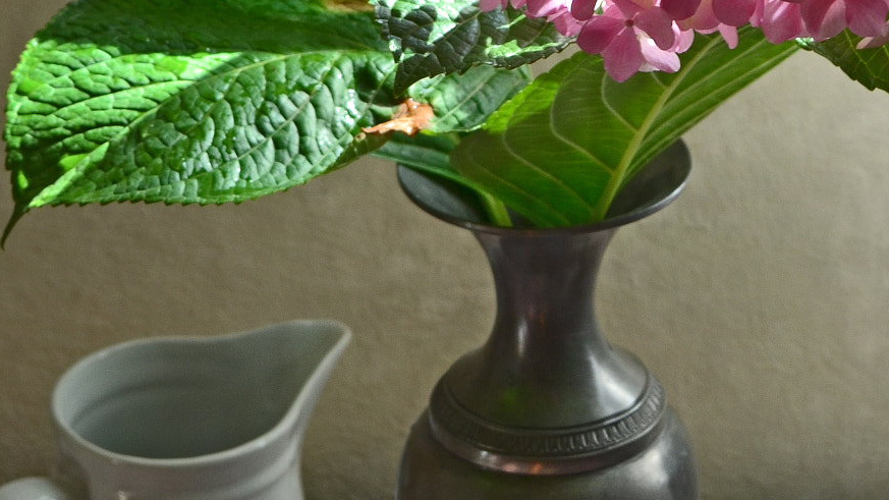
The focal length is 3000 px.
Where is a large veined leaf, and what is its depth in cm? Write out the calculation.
Location: (208, 75)
Edge pixels: (7, 129), (488, 75)
Size in the image = sqrt((488 - 7)**2 + (129 - 75)**2) = 484 px
Actual size ~ 12.9 cm
Depth = focal length * actual size / size in the image = 3000 * 12.9 / 484 = 80.0 cm
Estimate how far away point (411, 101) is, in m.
0.819
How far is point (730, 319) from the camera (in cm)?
123.6
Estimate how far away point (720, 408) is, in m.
1.250
